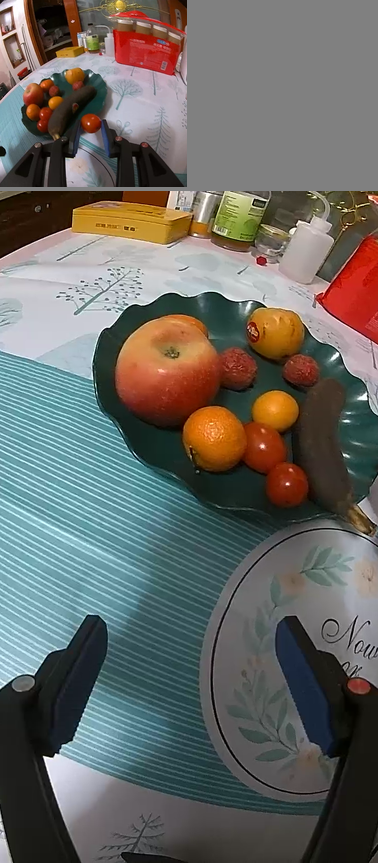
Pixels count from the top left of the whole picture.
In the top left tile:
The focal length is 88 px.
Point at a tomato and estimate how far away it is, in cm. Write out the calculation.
Position in the image: (91, 123)
Edge pixels: (91, 113), (91, 133)
Apparent size = 133 - 113 = 20 px
Physical size: about 2.7 cm
Distance = focal length * physical size / apparent size = 88 * 2.7 / 20 = 11.9 cm
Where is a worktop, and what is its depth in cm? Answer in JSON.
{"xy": [140, 100], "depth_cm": 19.2}
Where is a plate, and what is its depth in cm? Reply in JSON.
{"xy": [99, 92], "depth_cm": 20.9}
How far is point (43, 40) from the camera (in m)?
0.997
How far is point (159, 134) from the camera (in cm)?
12.4
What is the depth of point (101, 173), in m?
0.101
